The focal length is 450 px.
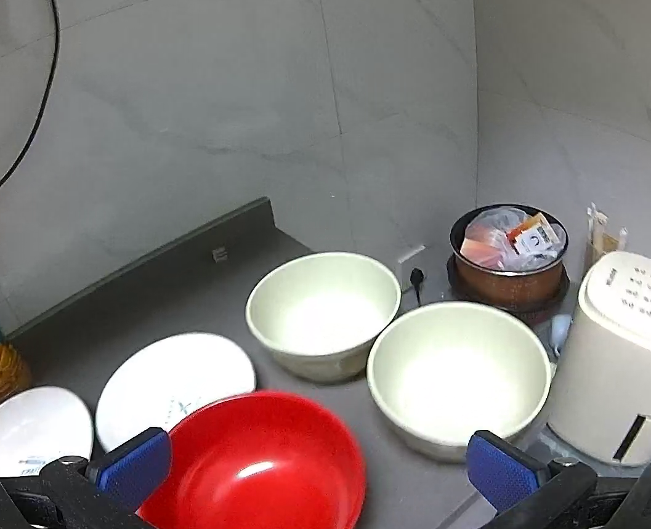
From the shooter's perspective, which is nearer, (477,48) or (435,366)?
(435,366)

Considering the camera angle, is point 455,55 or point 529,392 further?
point 455,55

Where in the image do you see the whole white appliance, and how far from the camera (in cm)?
[632, 359], 44.4 cm

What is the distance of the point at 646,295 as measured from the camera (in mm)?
482

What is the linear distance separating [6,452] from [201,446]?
11.23 inches

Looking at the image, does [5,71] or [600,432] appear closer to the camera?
[5,71]

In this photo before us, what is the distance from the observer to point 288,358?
40.2 cm

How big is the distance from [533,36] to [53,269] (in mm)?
894

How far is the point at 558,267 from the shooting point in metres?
0.743

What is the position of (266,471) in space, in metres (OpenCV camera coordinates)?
(-0.049, 0.170, 0.350)

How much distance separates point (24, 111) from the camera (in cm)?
44.4

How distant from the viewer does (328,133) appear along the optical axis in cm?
73.4

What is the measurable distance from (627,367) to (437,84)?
0.620m

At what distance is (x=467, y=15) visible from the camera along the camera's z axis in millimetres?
803

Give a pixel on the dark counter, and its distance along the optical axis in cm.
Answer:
(181, 297), 60.6 cm

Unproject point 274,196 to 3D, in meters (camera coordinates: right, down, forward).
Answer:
(-0.079, -0.109, 0.722)

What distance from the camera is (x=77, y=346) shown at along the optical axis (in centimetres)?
55.6

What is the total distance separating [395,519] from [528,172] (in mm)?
789

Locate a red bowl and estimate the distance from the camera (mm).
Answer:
[262, 476], 348 mm

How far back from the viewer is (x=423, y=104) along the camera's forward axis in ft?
2.730
